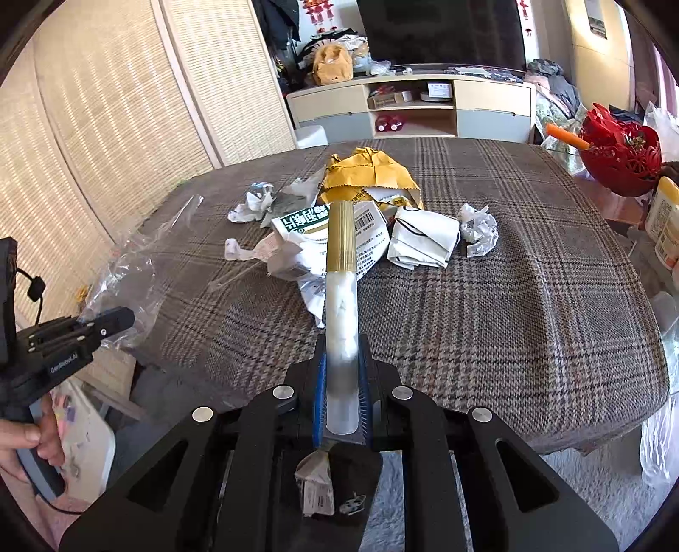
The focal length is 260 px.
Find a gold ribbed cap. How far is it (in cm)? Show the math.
Location: (341, 239)
Edges: (328, 236), (354, 236)
Span in the image = 354 − 328 = 26 px
True span ≈ 1.3 cm
Distance from the camera = focal length × true span / span in the image = 260 × 1.3 / 26 = 13.0 cm
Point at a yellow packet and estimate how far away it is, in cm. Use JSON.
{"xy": [369, 183], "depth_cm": 23.5}
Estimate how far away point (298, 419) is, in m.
0.07
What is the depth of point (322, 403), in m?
0.08
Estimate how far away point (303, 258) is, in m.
0.18
